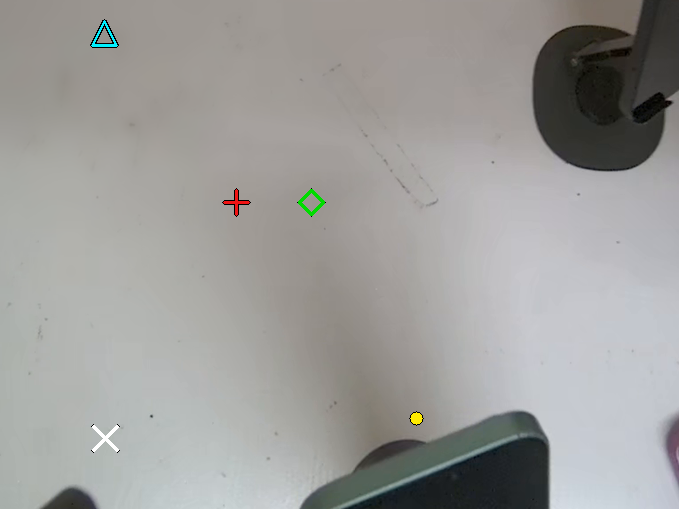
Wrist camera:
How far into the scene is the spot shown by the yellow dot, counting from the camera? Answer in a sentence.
The range from the camera to the spot shown by the yellow dot is 31.3 cm.
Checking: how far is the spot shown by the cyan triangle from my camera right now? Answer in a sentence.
The distance between the lens and the spot shown by the cyan triangle is 31.3 cm.
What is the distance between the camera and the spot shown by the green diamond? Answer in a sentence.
Looking through the camera, the spot shown by the green diamond is about 31.5 cm away.
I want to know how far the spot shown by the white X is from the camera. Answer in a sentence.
Looking through the camera, the spot shown by the white X is about 30.6 cm away.
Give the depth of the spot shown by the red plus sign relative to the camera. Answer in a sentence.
The spot shown by the red plus sign is at a depth of 31.3 cm.
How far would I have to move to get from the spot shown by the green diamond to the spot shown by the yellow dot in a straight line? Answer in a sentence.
The Euclidean distance from the spot shown by the green diamond to the spot shown by the yellow dot measures 11.8 cm.
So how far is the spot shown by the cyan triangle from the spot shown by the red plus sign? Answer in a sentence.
The estimated distance from the spot shown by the red plus sign to the spot shown by the cyan triangle is 10.8 cm.
